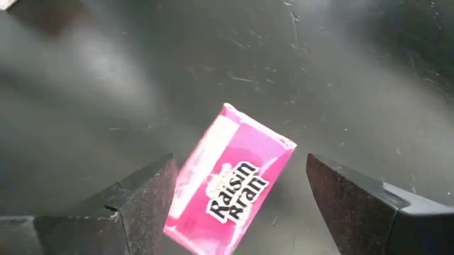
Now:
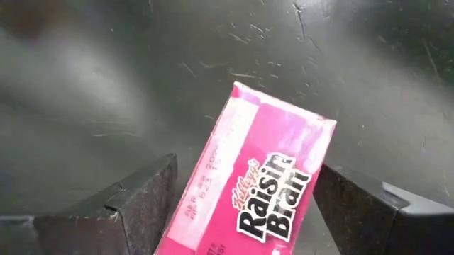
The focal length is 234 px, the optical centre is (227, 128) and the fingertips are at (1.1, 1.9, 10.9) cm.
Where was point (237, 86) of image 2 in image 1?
[226, 106]
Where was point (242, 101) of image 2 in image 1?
[227, 120]
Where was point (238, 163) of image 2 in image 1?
[217, 165]
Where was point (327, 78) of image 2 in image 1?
[317, 85]
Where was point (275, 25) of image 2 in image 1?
[273, 32]
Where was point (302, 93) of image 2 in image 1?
[294, 97]
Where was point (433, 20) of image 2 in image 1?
[421, 33]
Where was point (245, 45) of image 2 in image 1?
[244, 51]
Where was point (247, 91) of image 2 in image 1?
[232, 111]
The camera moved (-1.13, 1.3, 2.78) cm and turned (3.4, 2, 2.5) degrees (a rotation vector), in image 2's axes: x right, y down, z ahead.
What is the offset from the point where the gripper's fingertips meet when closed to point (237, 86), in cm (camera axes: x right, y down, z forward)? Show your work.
Match in image 1: (226, 106)
Lens distortion: small
Corrected for the turn = (226, 106) rotated by (-3.4, -2, -2.5) degrees = (217, 120)
Parallax in y = 120 - 86 = 34 px
Pixels from centre = 120 - 128 = -8 px
Depth = (focal length * move down - pixels from centre * move ahead) / parallax = (234 * 1.3 - (-8) * 2.78) / 34 = (304.2 - (-22.24)) / 34 = 326.44 / 34 = 9.6 cm
Right of the camera = (x - centre x) * depth / focal length = (237 - 227) * 9.6 / 234 = 0.4 cm
Down from the camera = (y - centre y) * depth / focal length = (86 - 128) * 9.6 / 234 = -1.7 cm
From the fingertips = (right, down, depth) - fingertips = (0.4, -1.7, 9.6) - (1.1, 1.9, 10.9) = (-0.7, -3.6, -1.3) cm
Between the fingers? no
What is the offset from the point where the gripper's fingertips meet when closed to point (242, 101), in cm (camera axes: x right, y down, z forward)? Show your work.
Match in image 1: (227, 120)
Lens distortion: small
Corrected for the turn = (227, 120) rotated by (-3.4, -2, -2.5) degrees = (219, 134)
Parallax in y = 134 - 101 = 33 px
Pixels from centre = 134 - 128 = 6 px
Depth = (focal length * move down - pixels from centre * move ahead) / parallax = (234 * 1.3 - 6 * 2.78) / 33 = (304.2 - 16.68) / 33 = 287.52 / 33 = 8.7 cm
Right of the camera = (x - centre x) * depth / focal length = (242 - 227) * 8.7 / 234 = 0.6 cm
Down from the camera = (y - centre y) * depth / focal length = (101 - 128) * 8.7 / 234 = -1.0 cm
From the fingertips = (right, down, depth) - fingertips = (0.6, -1.0, 8.7) - (1.1, 1.9, 10.9) = (-0.5, -2.9, -2.2) cm
Between the fingers? no
